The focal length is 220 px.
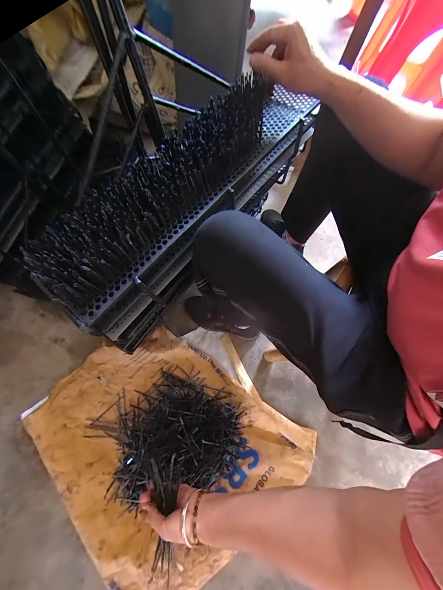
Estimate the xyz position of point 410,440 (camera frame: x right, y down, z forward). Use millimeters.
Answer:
(250, 193, 294)

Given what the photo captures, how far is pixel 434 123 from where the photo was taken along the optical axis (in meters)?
0.31

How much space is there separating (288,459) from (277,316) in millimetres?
492

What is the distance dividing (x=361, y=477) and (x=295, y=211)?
80.6 centimetres

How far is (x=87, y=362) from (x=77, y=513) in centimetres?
35.9

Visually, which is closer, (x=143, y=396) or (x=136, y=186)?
(x=136, y=186)

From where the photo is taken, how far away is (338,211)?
579mm

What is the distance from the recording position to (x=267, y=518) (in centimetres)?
27.6

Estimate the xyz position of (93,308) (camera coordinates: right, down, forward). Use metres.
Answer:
(-0.172, 0.019, 0.298)

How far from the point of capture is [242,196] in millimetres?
419

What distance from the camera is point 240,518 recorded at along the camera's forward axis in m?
0.30

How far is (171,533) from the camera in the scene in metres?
0.34

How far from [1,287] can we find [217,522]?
878mm

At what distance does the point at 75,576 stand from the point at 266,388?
653 mm

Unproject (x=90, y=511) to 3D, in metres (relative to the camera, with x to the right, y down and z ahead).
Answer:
(-0.328, 0.542, 0.554)

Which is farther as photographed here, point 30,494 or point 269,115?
point 30,494

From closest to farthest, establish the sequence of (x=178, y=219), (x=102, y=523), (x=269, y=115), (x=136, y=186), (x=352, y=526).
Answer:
(x=352, y=526)
(x=136, y=186)
(x=178, y=219)
(x=269, y=115)
(x=102, y=523)

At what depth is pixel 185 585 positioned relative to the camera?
1.643 ft

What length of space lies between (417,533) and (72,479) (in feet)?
2.38

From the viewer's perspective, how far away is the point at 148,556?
52.8cm

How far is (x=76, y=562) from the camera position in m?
0.55

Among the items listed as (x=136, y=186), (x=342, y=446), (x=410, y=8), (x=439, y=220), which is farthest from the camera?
(x=410, y=8)

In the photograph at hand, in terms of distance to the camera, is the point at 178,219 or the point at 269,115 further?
the point at 269,115
